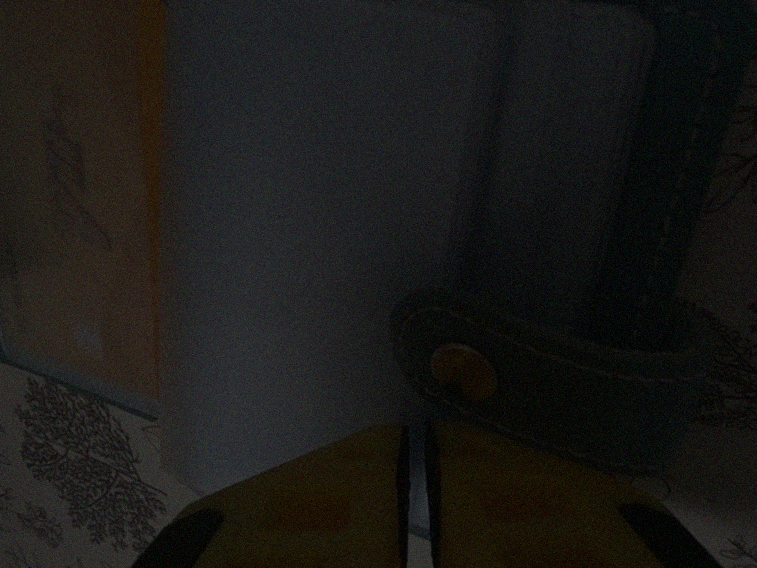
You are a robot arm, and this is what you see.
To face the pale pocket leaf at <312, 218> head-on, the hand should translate 2 cm left and 4 cm up.
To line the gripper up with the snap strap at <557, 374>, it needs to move 2 cm right.
